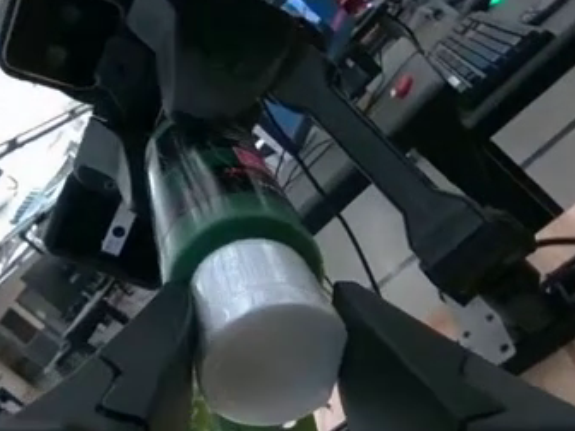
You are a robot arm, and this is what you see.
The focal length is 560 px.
> Along the viewing direction, how far away is point x=214, y=23?
19.1 centimetres.
> Relative to the camera, is point x=349, y=194 nearer than point x=158, y=423? Return a boolean.
False
> What's the straight distance from point x=233, y=194 over to point x=158, y=423?
I get 5.9 centimetres.
> From the camera, how far is point x=233, y=194?
Close to 11.4 centimetres.
